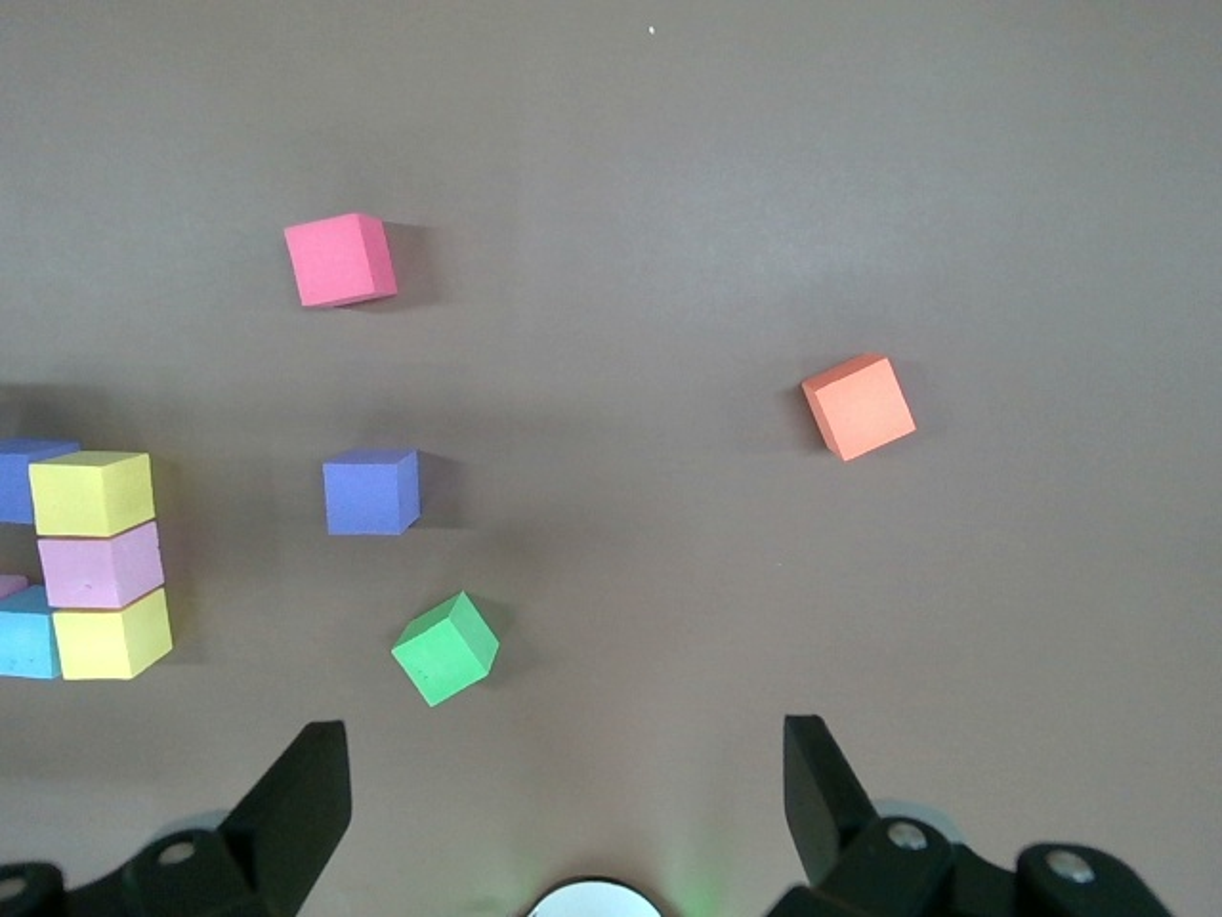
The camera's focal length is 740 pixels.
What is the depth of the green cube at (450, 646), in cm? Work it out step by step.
Real span: about 7.9 cm
Edge pixels: (408, 675), (486, 623)
Span in the image = sqrt((486 - 408)^2 + (675 - 623)^2) = 94 px
Depth = focal length * real span / span in the image = 740 * 7.9 / 94 = 62.2 cm
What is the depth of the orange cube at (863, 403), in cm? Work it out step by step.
Real span: about 6.6 cm
Edge pixels: (817, 424), (899, 388)
Span in the image = sqrt((899 - 817)^2 + (424 - 388)^2) = 90 px
Depth = focal length * real span / span in the image = 740 * 6.6 / 90 = 54.3 cm
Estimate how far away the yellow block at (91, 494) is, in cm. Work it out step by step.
Real span: about 7.2 cm
Edge pixels: (91, 451), (91, 535)
Span in the image = 535 - 451 = 84 px
Depth = focal length * real span / span in the image = 740 * 7.2 / 84 = 63.4 cm
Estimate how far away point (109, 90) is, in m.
0.592
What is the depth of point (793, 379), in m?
0.623
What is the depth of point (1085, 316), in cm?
60.4
